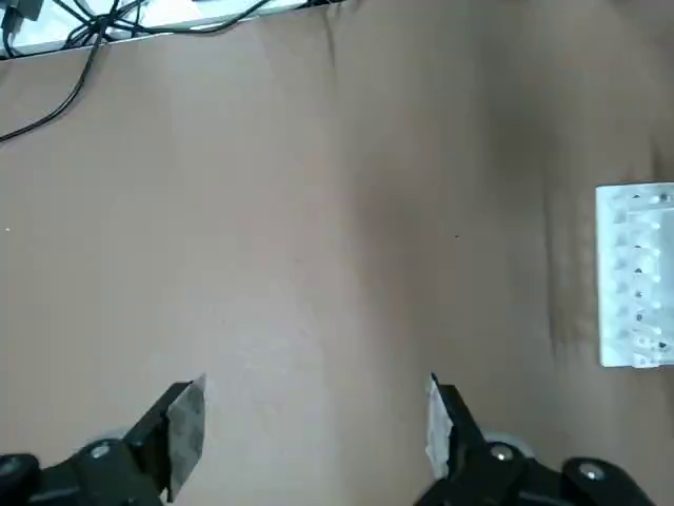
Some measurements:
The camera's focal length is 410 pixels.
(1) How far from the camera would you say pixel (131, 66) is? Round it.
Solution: Approximately 19 in
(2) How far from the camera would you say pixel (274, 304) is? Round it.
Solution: Approximately 20 in
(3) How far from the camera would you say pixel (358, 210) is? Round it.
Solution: Approximately 20 in
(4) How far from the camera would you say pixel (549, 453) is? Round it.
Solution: Approximately 20 in
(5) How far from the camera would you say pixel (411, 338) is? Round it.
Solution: Approximately 20 in
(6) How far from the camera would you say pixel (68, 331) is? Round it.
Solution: Approximately 20 in
